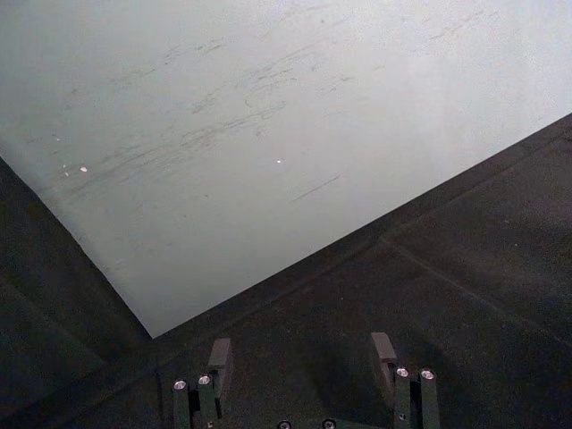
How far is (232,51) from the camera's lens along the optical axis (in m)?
0.626

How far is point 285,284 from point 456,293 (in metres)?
0.180

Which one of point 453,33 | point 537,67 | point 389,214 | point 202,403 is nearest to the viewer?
point 202,403

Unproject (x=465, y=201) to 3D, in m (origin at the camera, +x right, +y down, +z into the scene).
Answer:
(0.213, -0.009, 0.421)

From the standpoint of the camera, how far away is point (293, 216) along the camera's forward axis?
2.504 feet

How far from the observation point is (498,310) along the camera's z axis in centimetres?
28.4

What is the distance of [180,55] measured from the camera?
1.969 feet

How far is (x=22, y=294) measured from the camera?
1.762 feet

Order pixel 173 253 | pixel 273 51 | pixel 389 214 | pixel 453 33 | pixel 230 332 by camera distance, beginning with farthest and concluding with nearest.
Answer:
pixel 453 33, pixel 173 253, pixel 273 51, pixel 389 214, pixel 230 332

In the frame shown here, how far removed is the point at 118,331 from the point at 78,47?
1.599ft

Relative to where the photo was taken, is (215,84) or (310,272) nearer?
(310,272)

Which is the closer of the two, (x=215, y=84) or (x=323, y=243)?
(x=215, y=84)

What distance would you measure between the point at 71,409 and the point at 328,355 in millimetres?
282

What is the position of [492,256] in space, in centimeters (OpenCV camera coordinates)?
(19.6, 4.6, 33.4)

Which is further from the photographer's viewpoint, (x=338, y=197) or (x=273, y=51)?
(x=338, y=197)

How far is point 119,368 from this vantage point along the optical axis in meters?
0.393

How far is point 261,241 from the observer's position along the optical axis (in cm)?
75.7

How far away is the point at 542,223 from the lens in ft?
1.146

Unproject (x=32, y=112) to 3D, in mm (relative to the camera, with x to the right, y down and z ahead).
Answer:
(-408, -155, 558)

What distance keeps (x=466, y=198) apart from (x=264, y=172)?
396 mm

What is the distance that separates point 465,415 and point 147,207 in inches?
23.28

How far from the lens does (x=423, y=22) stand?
2.401ft

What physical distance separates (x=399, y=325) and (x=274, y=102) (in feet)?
1.636
